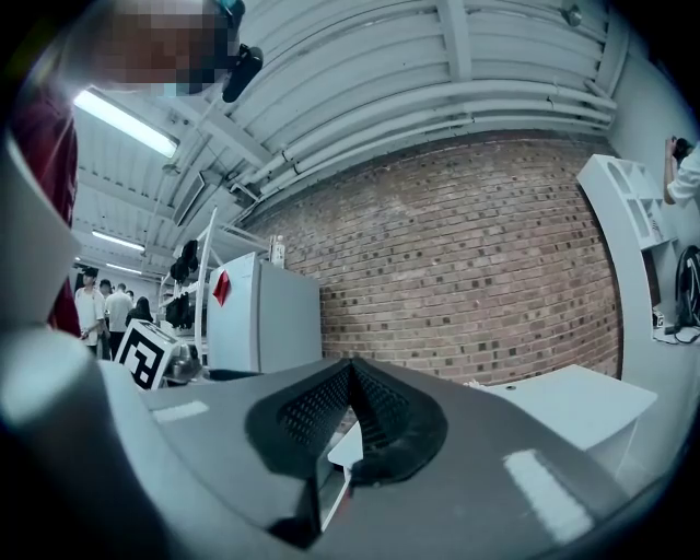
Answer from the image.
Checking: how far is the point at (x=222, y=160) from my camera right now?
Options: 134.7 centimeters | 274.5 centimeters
134.7 centimeters
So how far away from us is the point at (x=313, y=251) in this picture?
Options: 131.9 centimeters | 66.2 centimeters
131.9 centimeters
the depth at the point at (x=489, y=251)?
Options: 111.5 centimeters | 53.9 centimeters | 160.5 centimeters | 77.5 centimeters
77.5 centimeters
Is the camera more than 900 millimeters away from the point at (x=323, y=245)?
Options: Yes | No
Yes
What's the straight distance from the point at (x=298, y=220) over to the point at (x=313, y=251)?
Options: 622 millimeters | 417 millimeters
417 millimeters
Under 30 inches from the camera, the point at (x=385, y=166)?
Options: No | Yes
No
